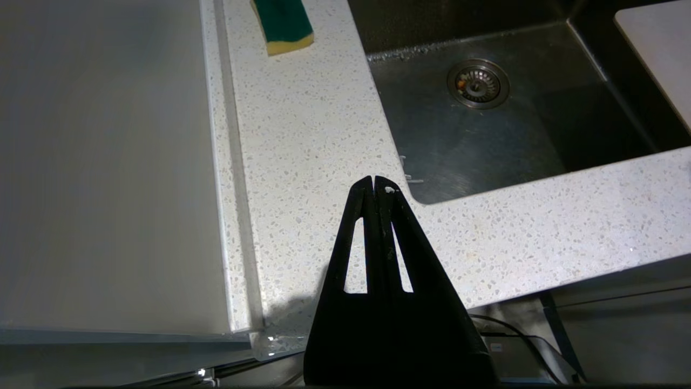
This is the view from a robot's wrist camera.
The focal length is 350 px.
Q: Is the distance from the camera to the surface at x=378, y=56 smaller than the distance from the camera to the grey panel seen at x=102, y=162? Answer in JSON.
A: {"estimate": false}
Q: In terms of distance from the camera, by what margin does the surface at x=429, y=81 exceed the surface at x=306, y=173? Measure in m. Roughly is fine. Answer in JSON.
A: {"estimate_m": 0.31}
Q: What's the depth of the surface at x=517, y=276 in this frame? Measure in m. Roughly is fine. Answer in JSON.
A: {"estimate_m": 0.30}
